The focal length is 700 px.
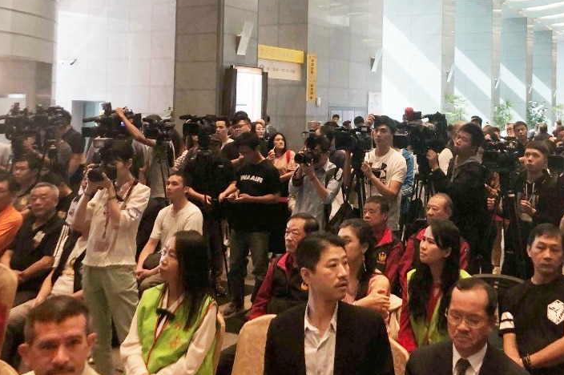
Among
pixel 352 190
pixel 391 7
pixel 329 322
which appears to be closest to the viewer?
pixel 329 322

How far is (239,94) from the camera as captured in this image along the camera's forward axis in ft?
32.1

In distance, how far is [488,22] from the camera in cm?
2168

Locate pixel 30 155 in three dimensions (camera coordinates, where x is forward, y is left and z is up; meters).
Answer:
(5.64, 2.03, 0.26)

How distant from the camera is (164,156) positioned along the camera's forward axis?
6004 mm

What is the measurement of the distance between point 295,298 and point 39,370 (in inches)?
68.8

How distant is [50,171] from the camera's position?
5560 mm

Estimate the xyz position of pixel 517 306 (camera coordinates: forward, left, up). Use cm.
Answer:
(336, -114, -58)

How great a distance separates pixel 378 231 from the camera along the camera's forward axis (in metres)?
4.25

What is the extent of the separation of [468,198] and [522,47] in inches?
886

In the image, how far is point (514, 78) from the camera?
25.6 metres

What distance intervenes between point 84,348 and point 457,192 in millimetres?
3639

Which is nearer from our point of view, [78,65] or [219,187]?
[219,187]

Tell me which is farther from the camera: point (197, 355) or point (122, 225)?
point (122, 225)

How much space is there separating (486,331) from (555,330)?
3.46 feet

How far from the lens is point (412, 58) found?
17.9 m

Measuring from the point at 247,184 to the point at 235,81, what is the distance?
4.00m

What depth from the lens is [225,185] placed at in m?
5.99

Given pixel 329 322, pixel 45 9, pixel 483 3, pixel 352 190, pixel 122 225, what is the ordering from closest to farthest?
pixel 329 322, pixel 122 225, pixel 352 190, pixel 45 9, pixel 483 3

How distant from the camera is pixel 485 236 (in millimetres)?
5155

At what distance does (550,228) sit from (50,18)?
6.11m

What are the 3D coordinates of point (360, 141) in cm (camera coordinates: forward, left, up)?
(529, -60, 35)

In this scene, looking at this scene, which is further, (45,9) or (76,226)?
(45,9)
